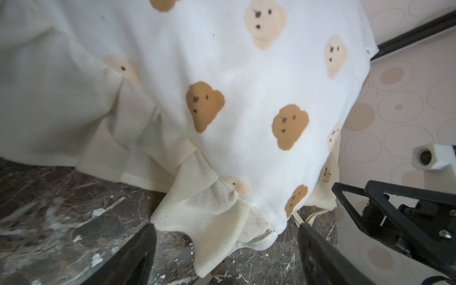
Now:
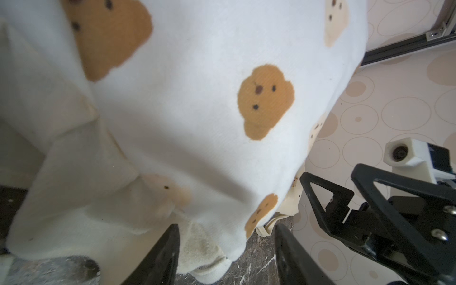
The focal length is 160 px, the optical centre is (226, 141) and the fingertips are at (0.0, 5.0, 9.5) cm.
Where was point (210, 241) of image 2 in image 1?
[262, 218]
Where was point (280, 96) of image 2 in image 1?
[298, 121]
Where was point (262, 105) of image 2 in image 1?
[287, 128]
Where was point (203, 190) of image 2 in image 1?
[256, 184]
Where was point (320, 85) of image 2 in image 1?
[328, 106]
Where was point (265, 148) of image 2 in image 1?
[293, 154]
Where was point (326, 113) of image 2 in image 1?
[341, 121]
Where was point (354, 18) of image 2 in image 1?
[353, 50]
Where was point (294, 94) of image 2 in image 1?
[308, 117]
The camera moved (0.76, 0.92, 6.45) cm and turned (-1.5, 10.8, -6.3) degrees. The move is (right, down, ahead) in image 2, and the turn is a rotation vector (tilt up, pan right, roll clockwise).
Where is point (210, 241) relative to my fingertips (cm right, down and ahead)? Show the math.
Same point in image 1: (262, 218)
Lens distortion: small
With the camera's turn undone = (262, 218) rotated by (1.5, -10.8, 6.3) degrees = (223, 213)
Parallax in y = 213 - 241 = -28 px
Pixels from centre = 213 - 141 = 72 px
Depth = (focal length × move down - pixels from centre × move ahead) / parallax = (160 × 0.92 - 72 × 6.45) / (-28) = (147.2 - 464.4) / (-28) = -317.2 / (-28) = 11.3 cm
Right of the camera ≈ -1.1 cm
Down from the camera ≈ 6.6 cm
From the fingertips = (right, down, depth) - fingertips = (-1.1, 6.6, 11.3) - (0.0, 5.0, 9.5) = (-1.1, 1.6, 1.8) cm
Would the fingertips close on that exact spot? no
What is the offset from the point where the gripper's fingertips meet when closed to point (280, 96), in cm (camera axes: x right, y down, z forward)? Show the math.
Same point in image 1: (298, 121)
Lens distortion: small
With the camera's turn undone = (298, 121) rotated by (1.5, -10.8, 6.3) degrees = (266, 124)
Parallax in y = 124 - 96 = 28 px
Pixels from centre = 124 - 141 = -17 px
Depth = (focal length × move down - pixels from centre × move ahead) / parallax = (160 × 0.92 - (-17) × 6.45) / 28 = (147.2 - (-109.65)) / 28 = 256.85 / 28 = 9.2 cm
Right of the camera = (x - centre x) × depth / focal length = (280 - 226) × 9.2 / 160 = 3.1 cm
Down from the camera = (y - centre y) × depth / focal length = (96 - 141) × 9.2 / 160 = -2.6 cm
From the fingertips = (right, down, depth) - fingertips = (3.1, -2.6, 9.2) - (0.0, 5.0, 9.5) = (3.1, -7.6, -0.3) cm
Would the fingertips close on that exact spot? no
